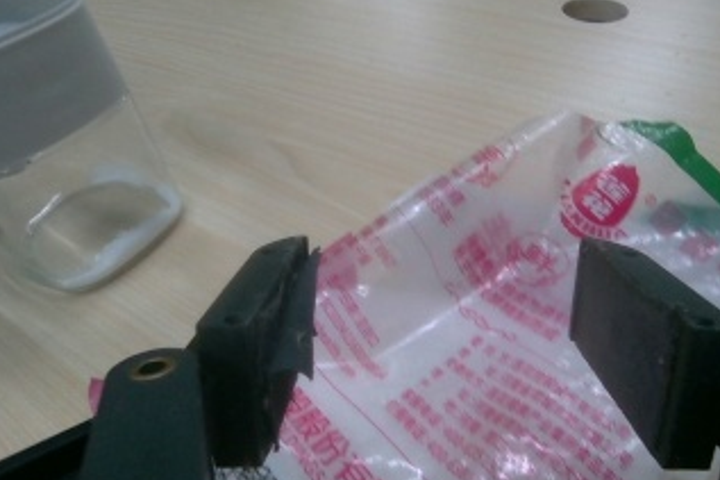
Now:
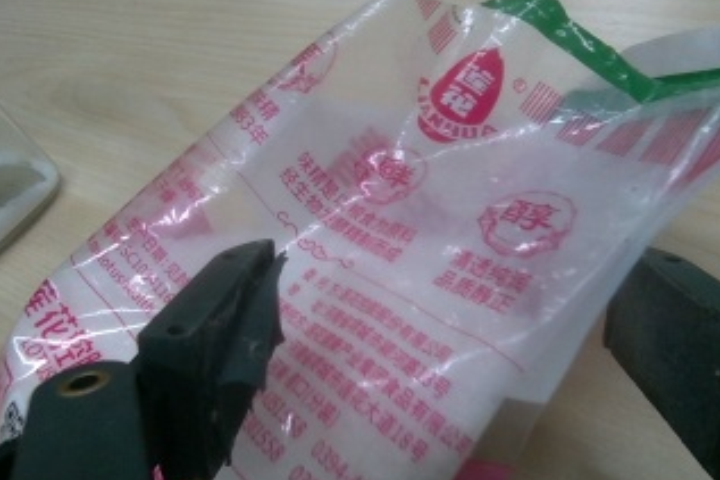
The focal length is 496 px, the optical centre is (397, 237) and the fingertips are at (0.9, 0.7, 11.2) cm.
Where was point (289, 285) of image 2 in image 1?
[459, 348]
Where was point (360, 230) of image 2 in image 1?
[515, 307]
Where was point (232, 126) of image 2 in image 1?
[424, 207]
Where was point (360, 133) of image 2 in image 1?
[514, 220]
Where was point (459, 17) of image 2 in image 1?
[600, 131]
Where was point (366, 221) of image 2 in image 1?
[520, 300]
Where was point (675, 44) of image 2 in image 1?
out of view
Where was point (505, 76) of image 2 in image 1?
[639, 191]
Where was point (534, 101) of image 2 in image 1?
[662, 215]
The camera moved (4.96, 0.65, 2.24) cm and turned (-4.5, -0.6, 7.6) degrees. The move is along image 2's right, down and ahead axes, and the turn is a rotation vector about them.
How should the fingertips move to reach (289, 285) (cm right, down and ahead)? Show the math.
Same point in image 1: (459, 348)
Lens distortion: small
Without the rotation = (459, 348) rotated by (4.5, 0.6, -7.6) degrees = (475, 299)
Shift in x = 475 − 289 = 186 px
Pixels from centre = 475 − 397 = 78 px
Depth = (focal length × move right − pixels from centre × move ahead) / shift = (496 × 4.96 − 78 × 2.24) / 186 = (2460.16 − 174.72) / 186 = 2285.44 / 186 = 12.3 cm
Right of the camera = (x − centre x) × depth / focal length = (289 − 397) × 12.3 / 496 = -2.7 cm
Down from the camera = (y − centre y) × depth / focal length = (285 − 237) × 12.3 / 496 = 1.2 cm
From the fingertips = (right, down, depth) − fingertips = (-2.7, 1.2, 12.3) − (0.9, 0.7, 11.2) = (-3.6, 0.5, 1.1) cm
Between the fingers? maybe
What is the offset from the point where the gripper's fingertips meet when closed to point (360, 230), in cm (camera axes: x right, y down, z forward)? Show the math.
Same point in image 1: (515, 307)
Lens distortion: small
Without the rotation = (515, 307) rotated by (4.5, 0.6, -7.6) degrees = (525, 251)
Shift in x = 525 − 360 = 165 px
Pixels from centre = 525 − 397 = 128 px
Depth = (focal length × move right − pixels from centre × move ahead) / shift = (496 × 4.96 − 128 × 2.24) / 165 = (2460.16 − 286.72) / 165 = 2173.44 / 165 = 13.2 cm
Right of the camera = (x − centre x) × depth / focal length = (360 − 397) × 13.2 / 496 = -1.0 cm
Down from the camera = (y − centre y) × depth / focal length = (230 − 237) × 13.2 / 496 = -0.2 cm
From the fingertips = (right, down, depth) − fingertips = (-1.0, -0.2, 13.2) − (0.9, 0.7, 11.2) = (-1.9, -0.9, 2.0) cm
Between the fingers? no
